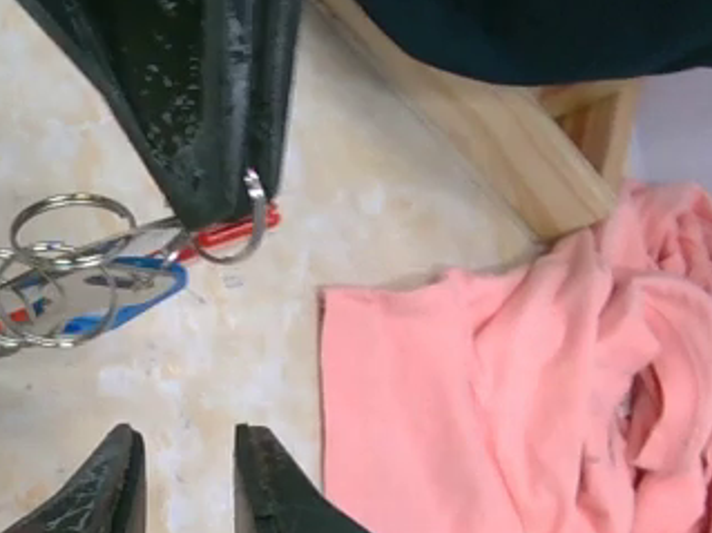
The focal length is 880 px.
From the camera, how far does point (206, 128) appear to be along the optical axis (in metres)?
0.131

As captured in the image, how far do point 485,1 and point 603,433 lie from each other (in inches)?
9.63

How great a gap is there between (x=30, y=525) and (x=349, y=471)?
0.308m

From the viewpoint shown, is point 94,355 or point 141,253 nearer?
point 141,253

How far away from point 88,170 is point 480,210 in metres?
0.256

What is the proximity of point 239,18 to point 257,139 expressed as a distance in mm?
20

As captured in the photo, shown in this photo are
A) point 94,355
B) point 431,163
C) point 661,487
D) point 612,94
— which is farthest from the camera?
point 612,94

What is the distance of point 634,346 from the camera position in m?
0.505

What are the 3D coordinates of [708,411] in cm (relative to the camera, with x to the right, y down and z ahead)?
(19.6, 8.3, 52.2)

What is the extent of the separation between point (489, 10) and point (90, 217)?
0.208 metres

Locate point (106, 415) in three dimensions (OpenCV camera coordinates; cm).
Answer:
(-9.3, 5.6, 31.4)

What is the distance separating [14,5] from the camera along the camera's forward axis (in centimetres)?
33.3

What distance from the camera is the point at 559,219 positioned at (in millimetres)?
536

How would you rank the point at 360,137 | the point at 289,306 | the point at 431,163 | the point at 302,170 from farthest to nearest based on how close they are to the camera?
the point at 431,163, the point at 360,137, the point at 302,170, the point at 289,306

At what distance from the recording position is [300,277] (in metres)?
0.406

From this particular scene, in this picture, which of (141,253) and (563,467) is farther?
(563,467)

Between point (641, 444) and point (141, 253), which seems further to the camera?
point (641, 444)

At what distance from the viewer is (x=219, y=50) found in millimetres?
123

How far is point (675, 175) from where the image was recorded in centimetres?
66.9

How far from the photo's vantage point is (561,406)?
1.576 ft

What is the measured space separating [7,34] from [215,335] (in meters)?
0.145

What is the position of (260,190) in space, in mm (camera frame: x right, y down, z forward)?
(-16, -12, 141)

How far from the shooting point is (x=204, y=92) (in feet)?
0.421
